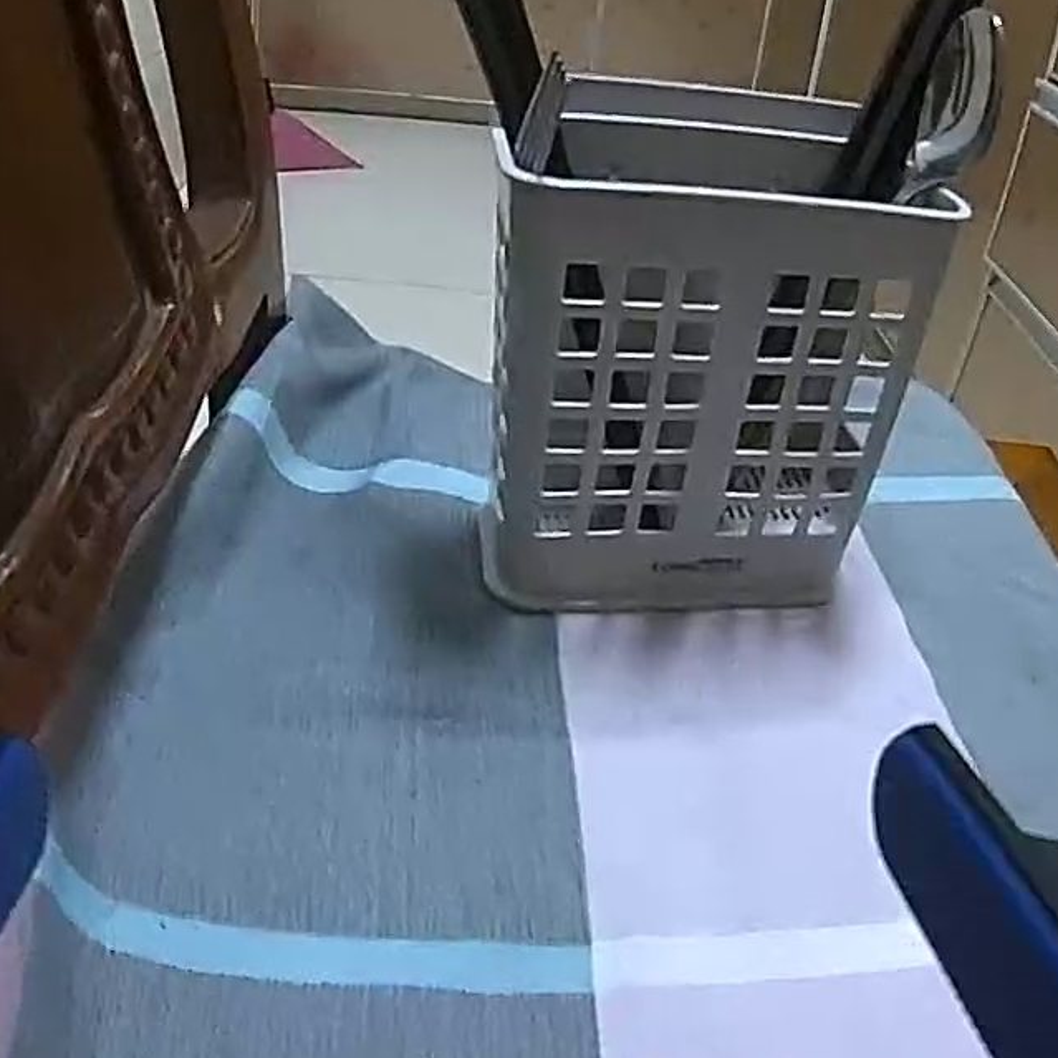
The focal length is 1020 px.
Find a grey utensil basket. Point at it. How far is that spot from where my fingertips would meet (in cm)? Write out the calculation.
Where the fingertips would meet: pixel (454, 717), depth ≈ 13.1 cm
Grey utensil basket: pixel (707, 328), depth ≈ 29.5 cm
Forward = object depth - fingertip depth = 29.5 - 13.1 = 16.4 cm
Right of the fingertips ≈ 7.5 cm
Down from the fingertips ≈ -7.1 cm
Straight-line distance = √(forward² + right² + down²) = √(16.4² + 7.5² + (-7.1)²) = 19.4 cm
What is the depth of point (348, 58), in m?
2.181
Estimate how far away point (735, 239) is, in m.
0.277
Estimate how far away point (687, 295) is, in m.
0.289
